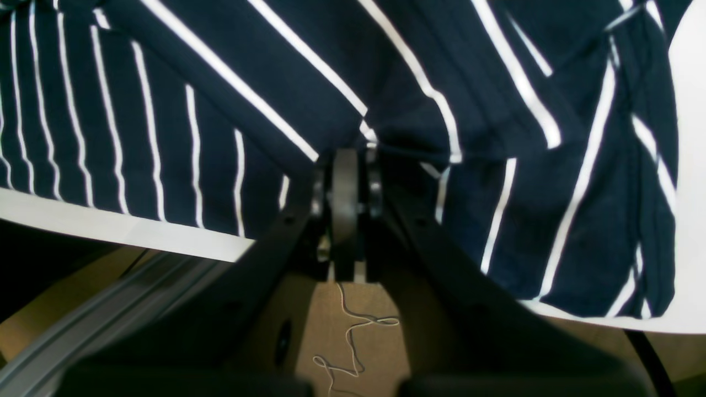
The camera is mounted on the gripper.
How far is the shirt at (231, 66) from where the picture was taken? Answer in a sentence.
From where the picture was taken, the shirt at (231, 66) is about 14.9 centimeters away.
The point at (272, 18) or the point at (164, 279): which one is nearer the camera? Answer in a sentence.
In the depth comparison of the point at (272, 18) and the point at (164, 279), the closer one is the point at (272, 18).
in the picture how much farther away the point at (261, 75) is than the point at (605, 159)
Answer in a sentence.
The additional distance from the camera to the point at (261, 75), beyond the point at (605, 159), is 2.6 centimeters.
